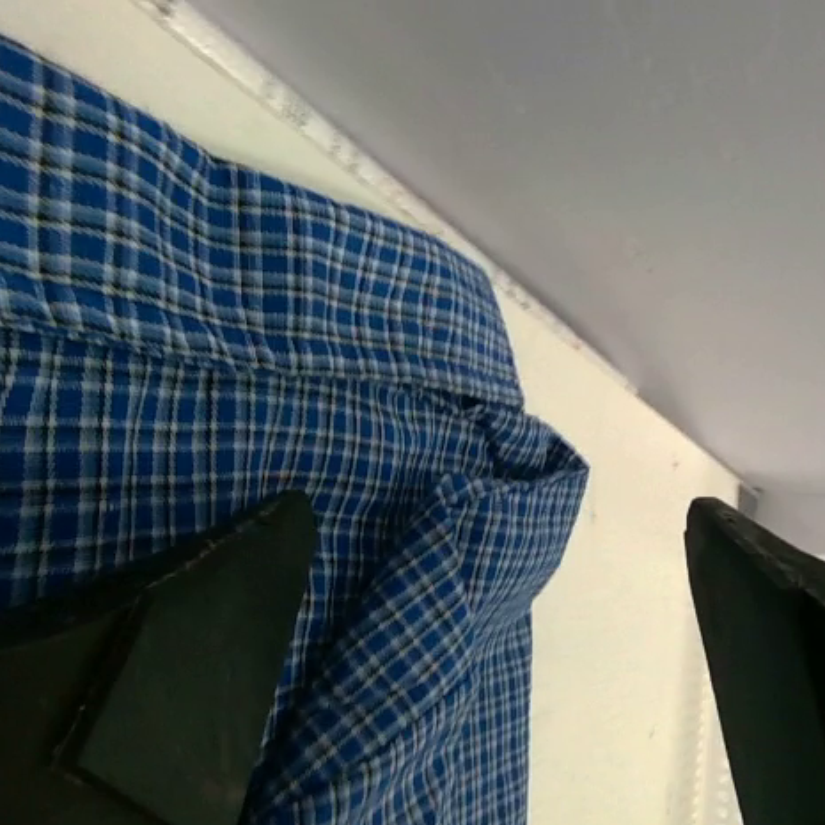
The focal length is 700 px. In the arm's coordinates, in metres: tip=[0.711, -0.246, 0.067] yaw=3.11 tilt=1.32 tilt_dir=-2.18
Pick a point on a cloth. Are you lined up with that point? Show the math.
Cloth: pixel (497, 515)
Going straight down, the gripper lands at: (383, 507)
Error right in the image: about 0.023 m
Error up in the image: about -0.002 m
Image right, in the arm's axes = (cos(yaw), sin(yaw)) = (cos(3.11), sin(3.11)) = (-1.000, 0.032)
Image up, in the arm's axes = (-sin(yaw), cos(yaw)) = (-0.032, -1.000)
Move = error right * image right + error up * image up = 0.023 * (-1.000, 0.032) + (-0.002) * (-0.032, -1.000) = (-0.023, 0.003) m
Goal = tip + move = (0.711, -0.246) + (-0.023, 0.003) = (0.688, -0.243) m
Distance to move = sqrt((-0.023)^2 + 0.003^2) = 0.023 m
Lined up (within 0.02 m)? 0.023 >= 0.02, so no
